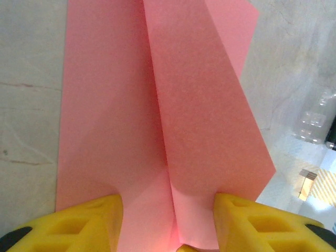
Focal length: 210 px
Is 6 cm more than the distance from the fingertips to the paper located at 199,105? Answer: Yes
